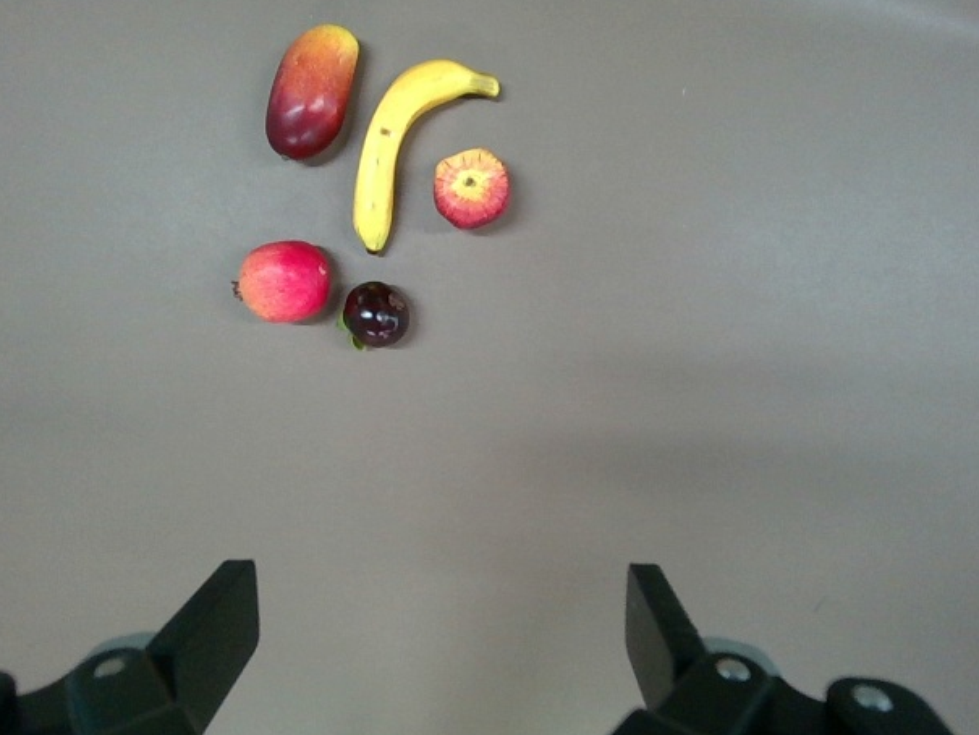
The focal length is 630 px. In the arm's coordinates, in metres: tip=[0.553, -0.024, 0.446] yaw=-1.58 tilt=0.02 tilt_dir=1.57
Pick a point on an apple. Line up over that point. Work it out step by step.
Apple: at (471, 188)
Spot straight below the gripper: (479, 381)
Error right in the image ~ -0.002 m
Error up in the image ~ 0.173 m
Image right, in the arm's axes = (cos(yaw), sin(yaw)) = (cos(-1.58), sin(-1.58)) = (-0.009, -1.000)
Image up, in the arm's axes = (-sin(yaw), cos(yaw)) = (1.000, -0.009)
Move = error right * image right + error up * image up = -0.002 * (-0.009, -1.000) + 0.173 * (1.000, -0.009) = (0.173, 0.000) m
New position = tip + move = (0.553, -0.024) + (0.173, 0.000) = (0.726, -0.024) m
Distance to move = sqrt(0.173**2 + 0.000**2) = 0.173 m
Lined up before the move (within 0.02 m)? 0.173 >= 0.02, so no
